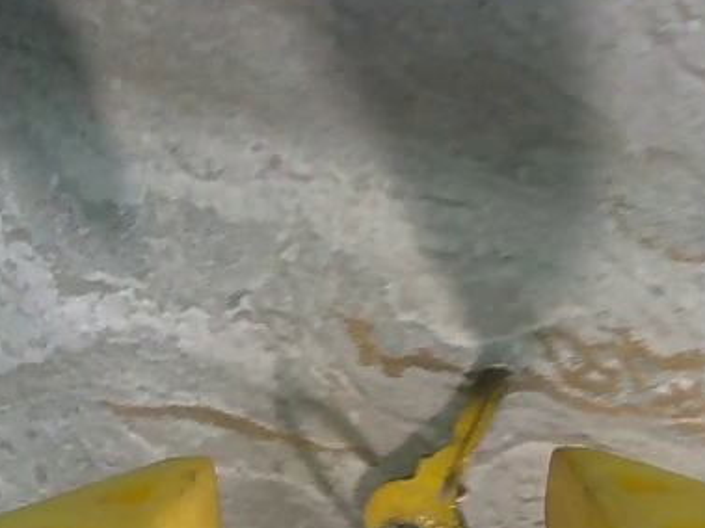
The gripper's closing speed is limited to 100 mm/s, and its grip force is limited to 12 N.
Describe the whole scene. A yellow, key-shaped object with a dark tip lies on a grey and white mottled surface with brown streaks. Two yellow gripper fingers show at the lower corners, and soft dark shadows fall across the surface.
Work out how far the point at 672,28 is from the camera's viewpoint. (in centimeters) 8.8 cm.
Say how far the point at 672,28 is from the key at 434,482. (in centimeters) 6.9 cm.
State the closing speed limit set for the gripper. The closing speed limit is 100 mm/s.
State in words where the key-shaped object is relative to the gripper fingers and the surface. It is on the mottled surface, between the two gripper fingers.
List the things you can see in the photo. A yellow key-shaped object, two yellow gripper fingers and a mottled stone-like surface are in view.
